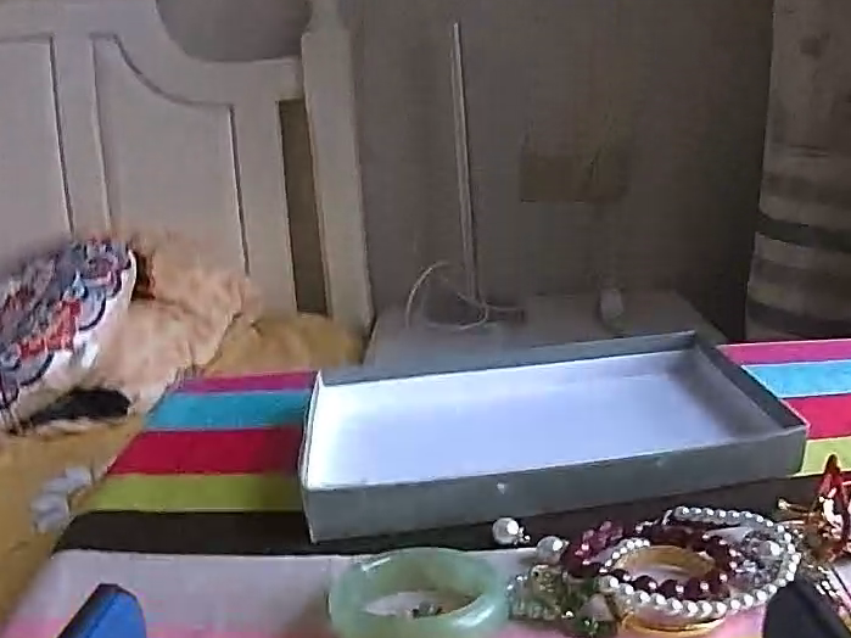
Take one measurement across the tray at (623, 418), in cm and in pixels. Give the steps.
Real span ≈ 30.4 cm
Opposite edges: (301, 459), (786, 406)
Span in the image = √((786 − 301)² + (459 − 406)²) = 488 px
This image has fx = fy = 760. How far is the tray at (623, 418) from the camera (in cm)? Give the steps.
Depth = focal length × real span / span in the image = 760 × 30.4 / 488 = 47.3 cm
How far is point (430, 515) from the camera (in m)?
0.393
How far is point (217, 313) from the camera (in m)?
1.089
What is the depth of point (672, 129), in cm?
115.0
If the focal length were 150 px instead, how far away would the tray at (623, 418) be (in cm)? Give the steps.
Depth = focal length × real span / span in the image = 150 × 30.4 / 488 = 9.3 cm
